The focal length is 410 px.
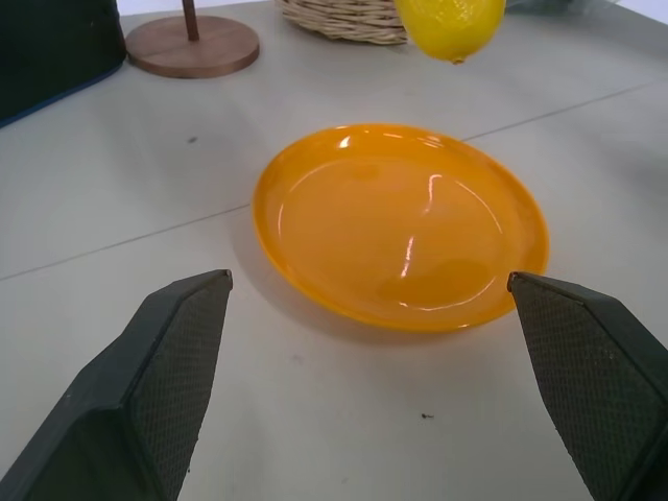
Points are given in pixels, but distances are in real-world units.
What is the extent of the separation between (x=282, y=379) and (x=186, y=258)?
0.10m

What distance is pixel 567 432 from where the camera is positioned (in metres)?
0.08

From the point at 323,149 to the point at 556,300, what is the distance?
0.860 ft

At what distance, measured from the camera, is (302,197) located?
0.977 ft

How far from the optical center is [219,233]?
10.82 inches

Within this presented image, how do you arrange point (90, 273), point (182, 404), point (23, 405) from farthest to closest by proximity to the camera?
point (90, 273) > point (23, 405) > point (182, 404)

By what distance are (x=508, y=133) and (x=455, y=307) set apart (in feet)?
0.78

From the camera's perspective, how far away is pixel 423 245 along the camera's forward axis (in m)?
0.28

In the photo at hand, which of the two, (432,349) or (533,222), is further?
(533,222)

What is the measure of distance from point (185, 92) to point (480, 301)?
0.34 metres

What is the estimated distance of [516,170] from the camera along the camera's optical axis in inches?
14.14

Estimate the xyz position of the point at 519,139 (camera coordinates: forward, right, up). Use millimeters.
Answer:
(393, 178, 109)

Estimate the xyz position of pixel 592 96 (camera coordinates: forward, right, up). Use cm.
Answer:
(46.4, 29.5, 17.8)

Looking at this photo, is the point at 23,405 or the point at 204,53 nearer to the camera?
the point at 23,405

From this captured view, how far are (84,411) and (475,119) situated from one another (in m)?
0.42

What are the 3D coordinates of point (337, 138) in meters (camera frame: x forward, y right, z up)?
(0.329, 0.003, 0.091)

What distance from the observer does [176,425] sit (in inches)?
2.72

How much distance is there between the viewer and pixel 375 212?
298 mm

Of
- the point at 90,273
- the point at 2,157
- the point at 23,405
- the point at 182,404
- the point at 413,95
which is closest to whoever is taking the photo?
the point at 182,404

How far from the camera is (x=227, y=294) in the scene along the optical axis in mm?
98

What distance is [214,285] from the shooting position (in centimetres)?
9.1

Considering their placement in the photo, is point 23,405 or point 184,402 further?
point 23,405

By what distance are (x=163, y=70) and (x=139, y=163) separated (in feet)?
0.49
